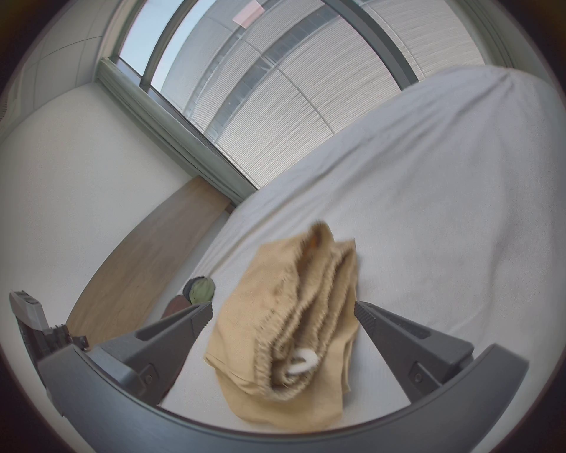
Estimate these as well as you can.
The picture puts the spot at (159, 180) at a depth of 102.3 cm.
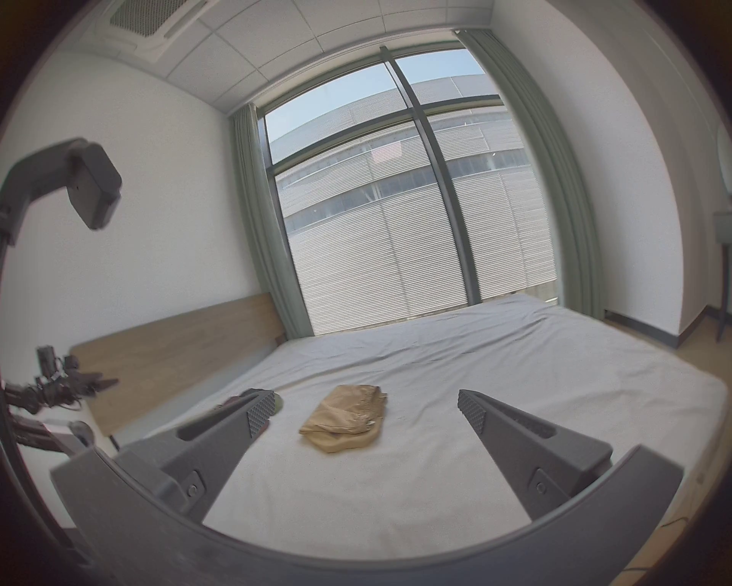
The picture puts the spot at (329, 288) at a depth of 169.1 cm.
